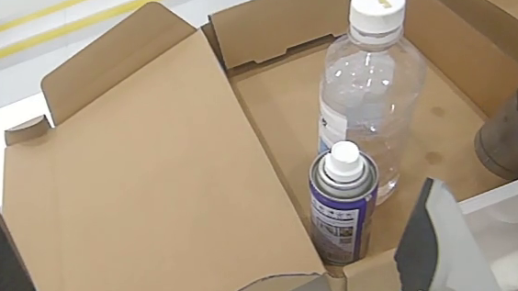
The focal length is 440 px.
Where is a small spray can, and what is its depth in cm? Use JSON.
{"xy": [343, 177], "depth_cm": 27.4}
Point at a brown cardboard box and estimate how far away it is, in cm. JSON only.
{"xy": [156, 214], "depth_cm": 37.0}
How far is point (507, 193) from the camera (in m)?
0.253
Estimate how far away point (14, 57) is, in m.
2.283
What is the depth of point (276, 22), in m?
0.486
